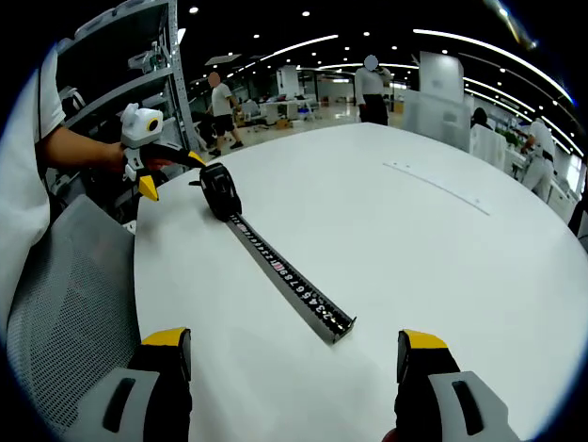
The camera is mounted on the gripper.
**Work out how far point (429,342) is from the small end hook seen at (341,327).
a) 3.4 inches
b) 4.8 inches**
a) 3.4 inches

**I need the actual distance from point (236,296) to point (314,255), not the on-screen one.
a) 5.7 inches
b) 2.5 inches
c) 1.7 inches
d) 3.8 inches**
d) 3.8 inches

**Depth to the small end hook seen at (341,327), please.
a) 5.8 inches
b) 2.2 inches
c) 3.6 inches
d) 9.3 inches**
a) 5.8 inches

